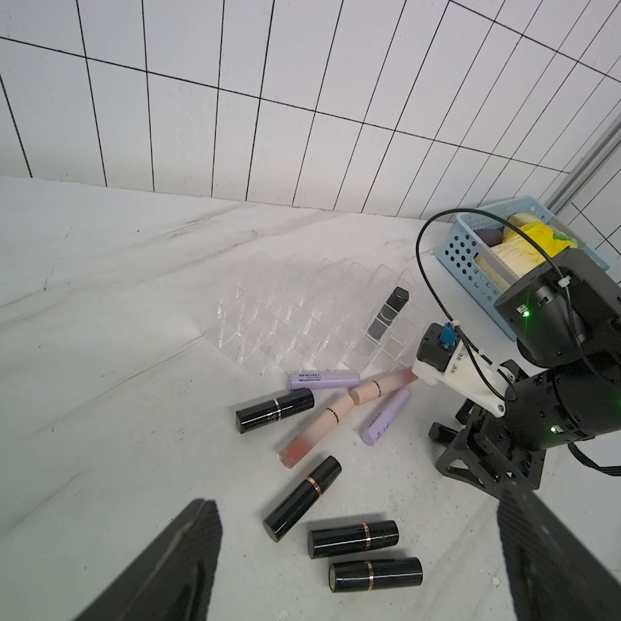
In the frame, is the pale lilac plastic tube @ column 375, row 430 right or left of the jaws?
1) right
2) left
1) right

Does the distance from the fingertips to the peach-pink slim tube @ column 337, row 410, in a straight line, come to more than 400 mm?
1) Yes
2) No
2) No

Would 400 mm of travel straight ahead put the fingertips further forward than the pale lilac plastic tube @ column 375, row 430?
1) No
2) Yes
2) Yes

